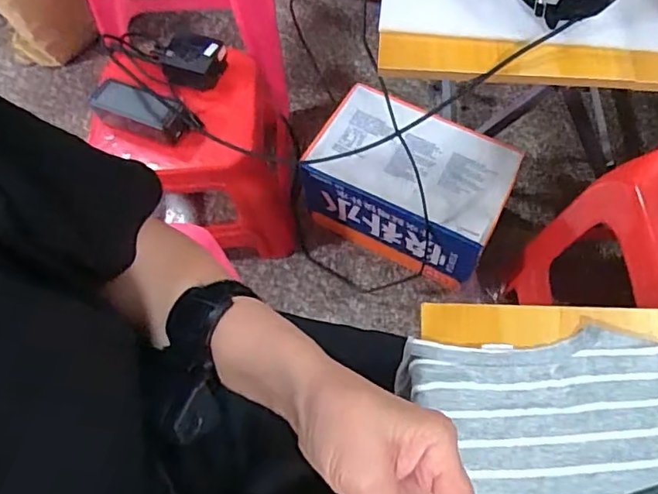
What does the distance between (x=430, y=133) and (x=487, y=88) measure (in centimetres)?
34.3

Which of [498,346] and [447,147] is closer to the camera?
[498,346]

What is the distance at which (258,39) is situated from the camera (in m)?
0.966

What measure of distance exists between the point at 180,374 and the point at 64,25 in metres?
1.026

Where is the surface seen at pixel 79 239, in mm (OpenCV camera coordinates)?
(-134, -6, 323)

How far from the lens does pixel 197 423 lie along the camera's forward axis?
352 mm

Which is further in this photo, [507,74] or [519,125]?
[519,125]

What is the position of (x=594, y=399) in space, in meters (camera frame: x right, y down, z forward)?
(0.197, 0.112, 0.392)

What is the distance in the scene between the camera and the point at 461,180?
88.1cm

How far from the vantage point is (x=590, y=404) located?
391 mm

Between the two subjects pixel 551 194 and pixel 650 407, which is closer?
pixel 650 407

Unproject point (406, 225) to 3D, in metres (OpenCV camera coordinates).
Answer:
(0.130, -0.037, 0.888)

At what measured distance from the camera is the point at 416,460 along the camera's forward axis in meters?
0.305

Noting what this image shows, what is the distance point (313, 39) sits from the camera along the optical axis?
124.5 centimetres

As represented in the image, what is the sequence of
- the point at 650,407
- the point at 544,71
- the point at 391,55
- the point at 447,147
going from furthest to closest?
the point at 447,147 → the point at 391,55 → the point at 544,71 → the point at 650,407

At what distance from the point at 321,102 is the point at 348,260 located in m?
0.371

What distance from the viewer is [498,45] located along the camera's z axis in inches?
23.78

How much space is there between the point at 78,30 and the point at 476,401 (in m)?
1.109

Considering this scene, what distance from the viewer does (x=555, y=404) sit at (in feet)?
1.294

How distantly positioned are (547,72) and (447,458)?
1.488 ft

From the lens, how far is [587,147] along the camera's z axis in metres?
1.053

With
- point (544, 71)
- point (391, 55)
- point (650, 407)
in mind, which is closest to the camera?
point (650, 407)

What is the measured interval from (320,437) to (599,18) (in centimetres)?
56.3
